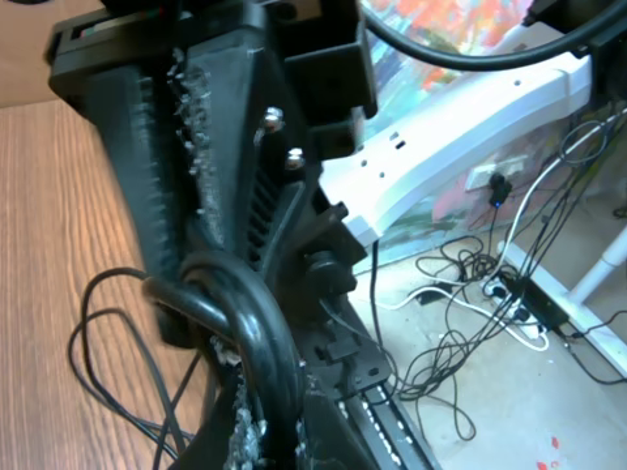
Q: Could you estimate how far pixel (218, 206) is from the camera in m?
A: 0.104
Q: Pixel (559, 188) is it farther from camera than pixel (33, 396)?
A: yes
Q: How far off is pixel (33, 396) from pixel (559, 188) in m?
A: 1.447
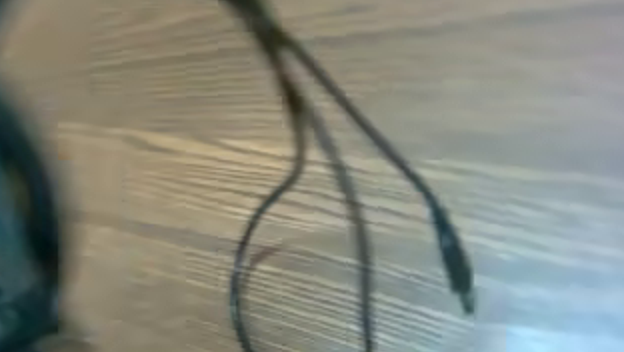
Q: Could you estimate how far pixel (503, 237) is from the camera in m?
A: 0.373
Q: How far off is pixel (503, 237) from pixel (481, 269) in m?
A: 0.022
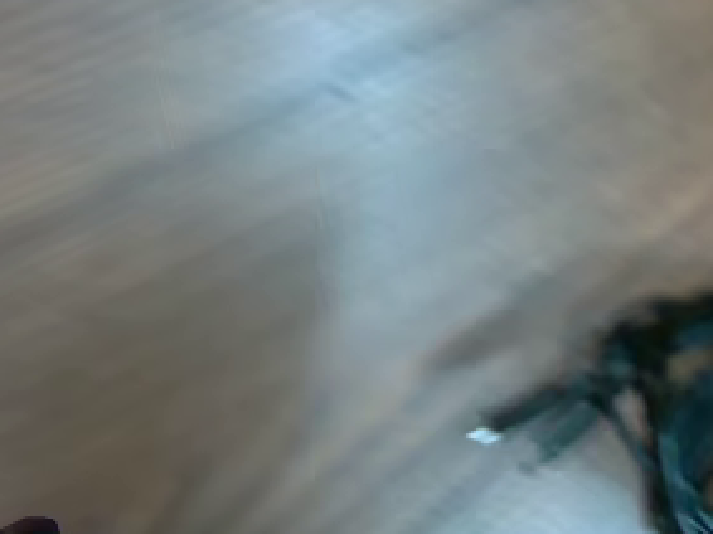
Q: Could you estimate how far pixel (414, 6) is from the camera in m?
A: 0.269
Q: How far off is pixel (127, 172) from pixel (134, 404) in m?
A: 0.072
